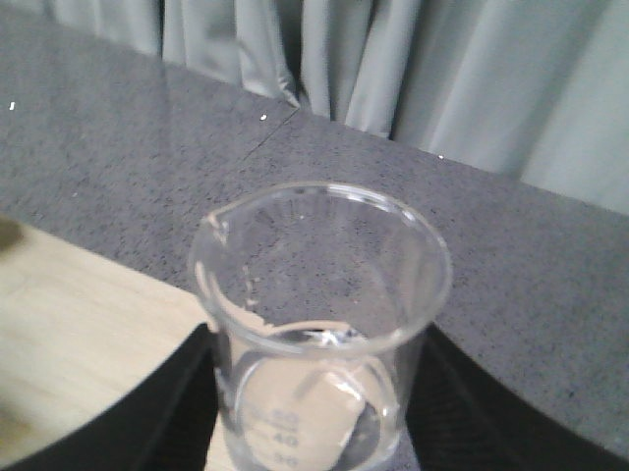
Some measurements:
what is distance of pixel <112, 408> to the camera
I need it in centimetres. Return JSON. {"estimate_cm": 7.8}
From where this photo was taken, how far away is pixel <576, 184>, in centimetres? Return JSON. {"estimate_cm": 53.1}
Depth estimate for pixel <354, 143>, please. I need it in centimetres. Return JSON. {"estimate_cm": 55.7}
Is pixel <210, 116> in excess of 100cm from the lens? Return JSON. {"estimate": false}
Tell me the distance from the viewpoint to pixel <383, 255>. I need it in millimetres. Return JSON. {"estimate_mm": 123}
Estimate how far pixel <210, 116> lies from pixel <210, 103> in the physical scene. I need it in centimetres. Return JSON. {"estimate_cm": 2.9}
